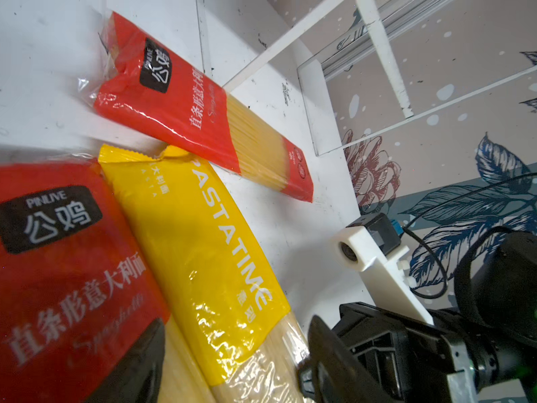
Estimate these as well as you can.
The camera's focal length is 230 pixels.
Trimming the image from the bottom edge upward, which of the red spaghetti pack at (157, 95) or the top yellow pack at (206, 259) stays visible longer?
The red spaghetti pack

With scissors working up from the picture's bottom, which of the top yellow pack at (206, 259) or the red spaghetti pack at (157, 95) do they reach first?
The top yellow pack

